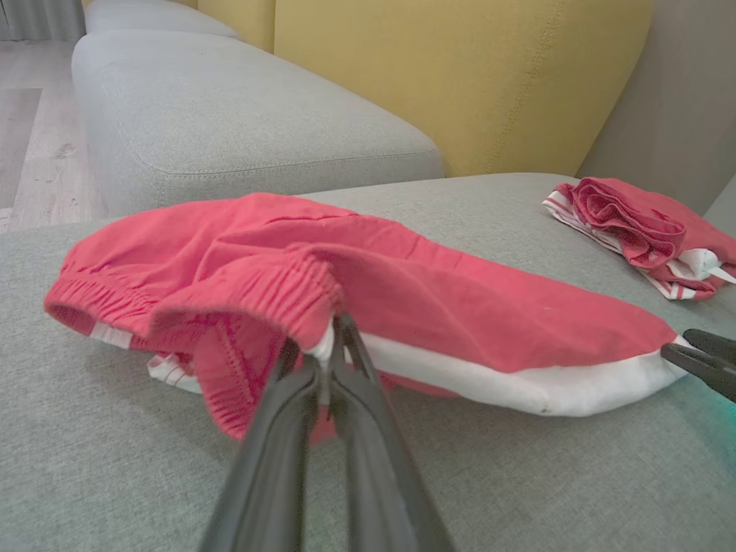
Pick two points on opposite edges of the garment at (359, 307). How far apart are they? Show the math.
Physical size ≈ 32.2 cm
Edges: (71, 327), (594, 292)
Apparent size = √((594 − 71)² + (327 − 292)²) = 524 px
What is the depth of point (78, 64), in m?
0.94
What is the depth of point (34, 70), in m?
1.91
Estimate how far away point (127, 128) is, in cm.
55.2
